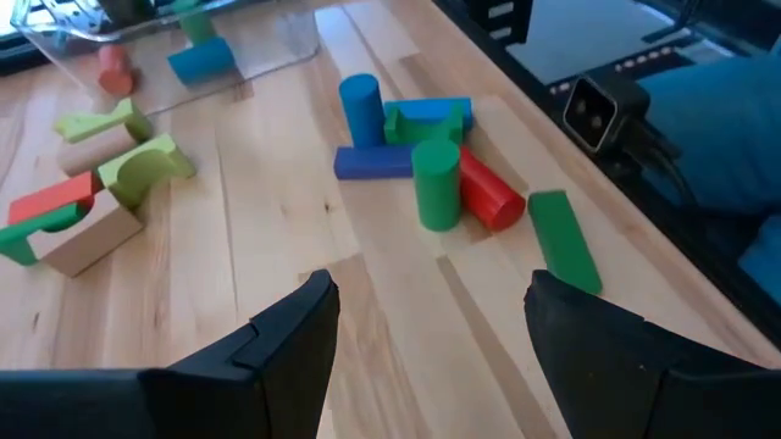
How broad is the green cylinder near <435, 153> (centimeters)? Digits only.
2.6
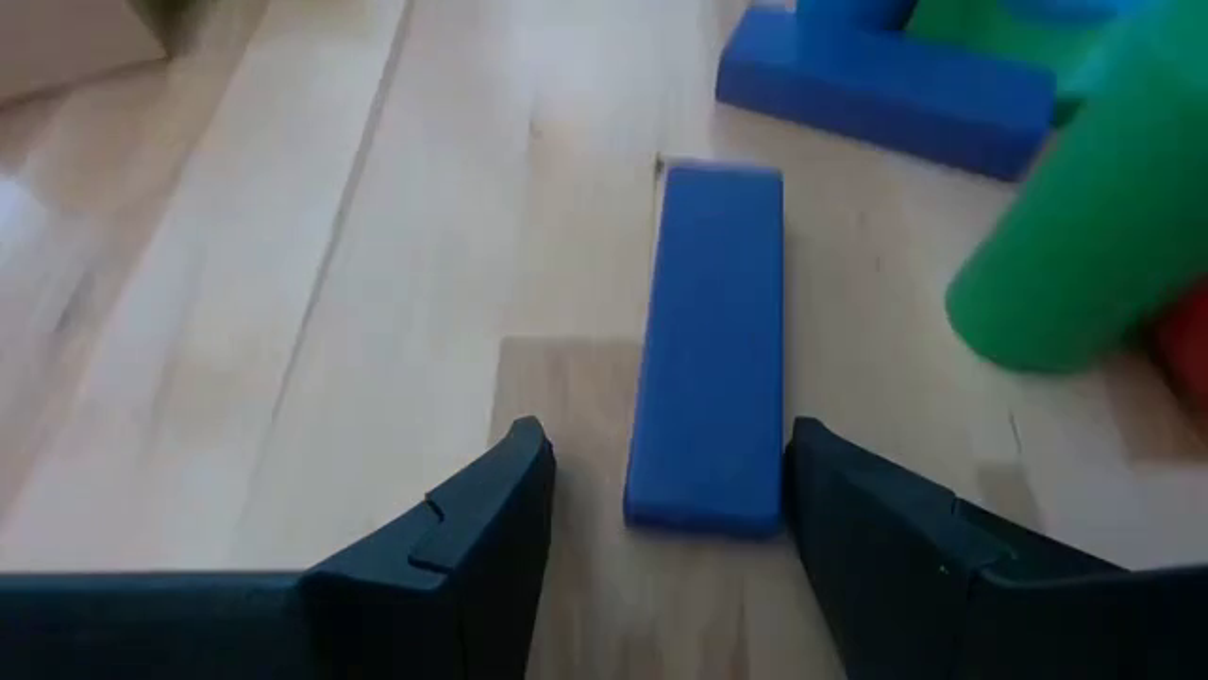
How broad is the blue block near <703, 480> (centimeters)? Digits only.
2.4
